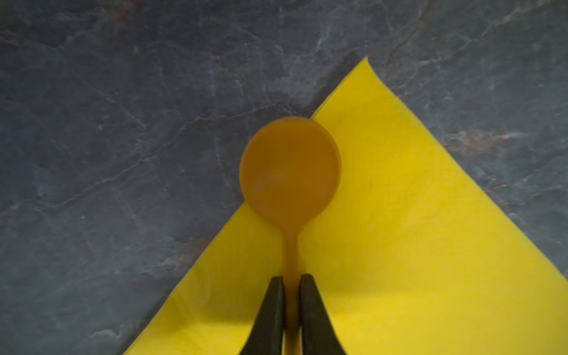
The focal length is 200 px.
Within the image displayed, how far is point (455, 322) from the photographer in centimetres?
10.8

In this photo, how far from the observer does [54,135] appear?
0.086 metres

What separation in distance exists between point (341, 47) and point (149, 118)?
3.46 inches

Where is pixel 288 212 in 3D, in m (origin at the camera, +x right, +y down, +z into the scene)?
(0.001, 0.015, 0.084)

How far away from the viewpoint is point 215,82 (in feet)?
0.282

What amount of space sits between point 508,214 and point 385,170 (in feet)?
0.236

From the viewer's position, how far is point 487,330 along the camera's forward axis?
11.0 centimetres

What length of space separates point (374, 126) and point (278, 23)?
5.8 centimetres

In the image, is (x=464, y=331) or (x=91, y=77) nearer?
(x=91, y=77)

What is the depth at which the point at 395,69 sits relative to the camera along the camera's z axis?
0.089 m

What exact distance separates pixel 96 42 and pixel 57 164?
5.2 centimetres

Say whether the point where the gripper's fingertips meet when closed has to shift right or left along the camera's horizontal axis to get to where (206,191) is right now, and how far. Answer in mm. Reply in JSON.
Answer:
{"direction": "left", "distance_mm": 37}

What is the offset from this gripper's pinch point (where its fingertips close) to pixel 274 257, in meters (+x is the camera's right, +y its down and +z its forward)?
(-0.005, -0.014, 0.003)

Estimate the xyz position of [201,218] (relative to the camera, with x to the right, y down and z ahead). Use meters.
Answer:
(-0.041, 0.020, 0.094)

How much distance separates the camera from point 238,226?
94 mm

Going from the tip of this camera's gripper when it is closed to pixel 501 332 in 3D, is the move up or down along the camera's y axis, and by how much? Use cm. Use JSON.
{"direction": "down", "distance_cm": 3.2}

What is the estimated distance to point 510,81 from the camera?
0.093 metres

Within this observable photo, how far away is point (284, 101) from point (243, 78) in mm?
20

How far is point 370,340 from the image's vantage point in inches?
4.17

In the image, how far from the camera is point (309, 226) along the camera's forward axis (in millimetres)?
94

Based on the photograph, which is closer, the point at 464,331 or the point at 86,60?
the point at 86,60

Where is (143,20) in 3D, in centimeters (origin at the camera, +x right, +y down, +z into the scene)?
(-5.8, -5.8, 8.1)

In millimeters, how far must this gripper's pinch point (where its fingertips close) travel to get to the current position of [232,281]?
27

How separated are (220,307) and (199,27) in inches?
4.69
